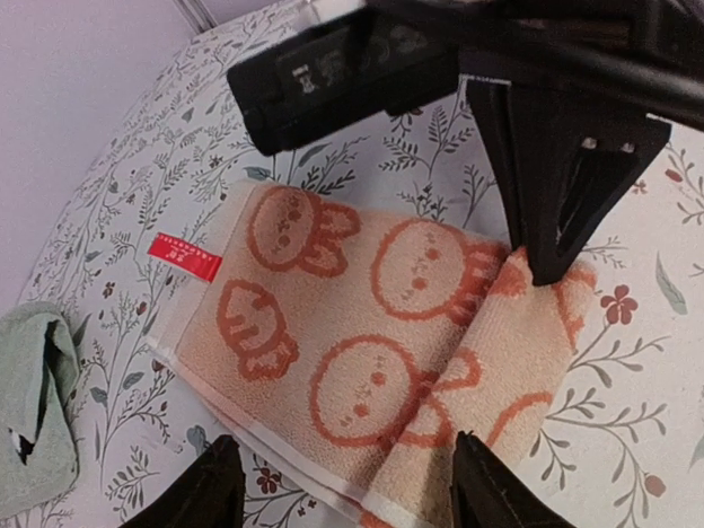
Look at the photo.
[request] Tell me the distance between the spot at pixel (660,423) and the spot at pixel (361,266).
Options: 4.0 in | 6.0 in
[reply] 6.0 in
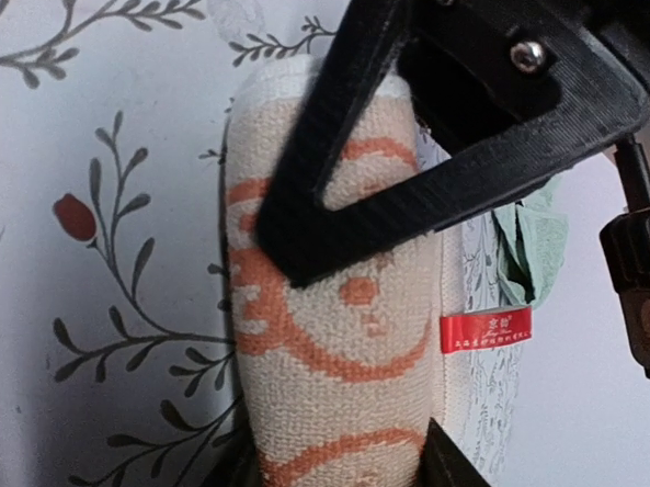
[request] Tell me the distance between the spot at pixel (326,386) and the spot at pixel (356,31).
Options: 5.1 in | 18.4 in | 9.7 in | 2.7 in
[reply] 2.7 in
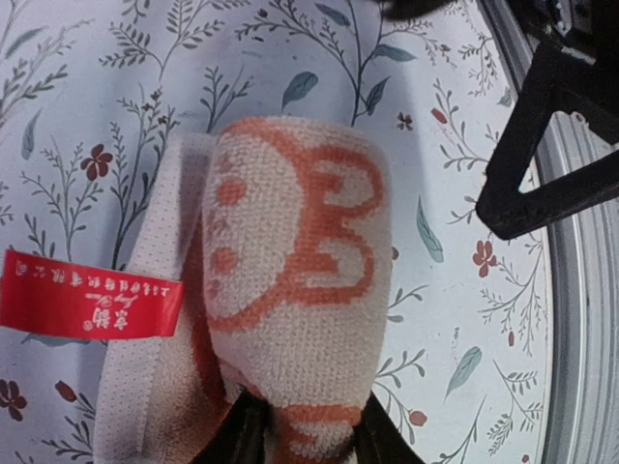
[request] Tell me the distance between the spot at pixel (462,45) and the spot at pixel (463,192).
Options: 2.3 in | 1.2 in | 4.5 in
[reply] 4.5 in
